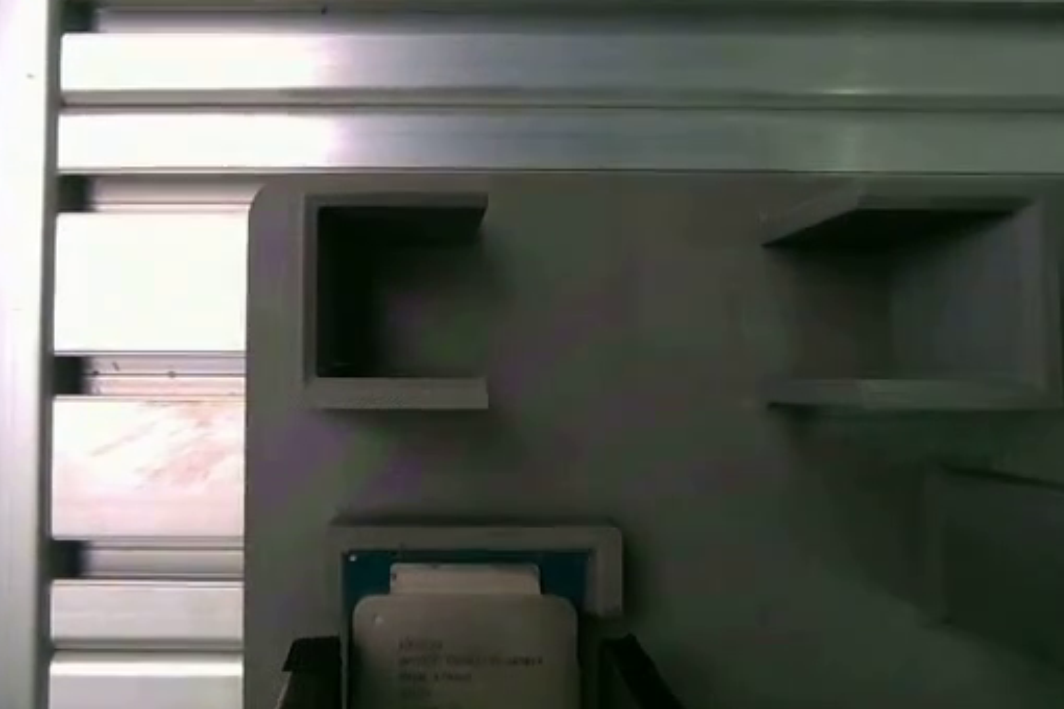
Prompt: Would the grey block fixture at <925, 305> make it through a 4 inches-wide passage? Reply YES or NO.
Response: YES

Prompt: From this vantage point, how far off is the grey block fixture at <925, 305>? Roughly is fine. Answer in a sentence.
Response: From where the picture was taken, the grey block fixture at <925, 305> is about 6 inches away.

